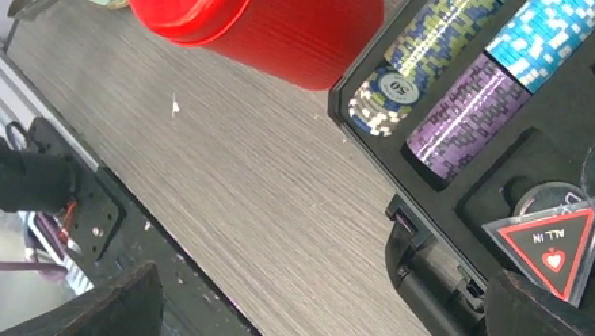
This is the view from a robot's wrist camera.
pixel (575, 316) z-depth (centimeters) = 10.3
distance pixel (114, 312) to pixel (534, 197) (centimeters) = 27.5
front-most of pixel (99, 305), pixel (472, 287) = pixel (99, 305)
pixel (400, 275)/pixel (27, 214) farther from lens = pixel (27, 214)
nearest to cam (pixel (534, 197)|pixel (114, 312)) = pixel (114, 312)
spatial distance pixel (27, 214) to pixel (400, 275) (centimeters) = 50.5
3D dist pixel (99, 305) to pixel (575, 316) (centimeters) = 9.0
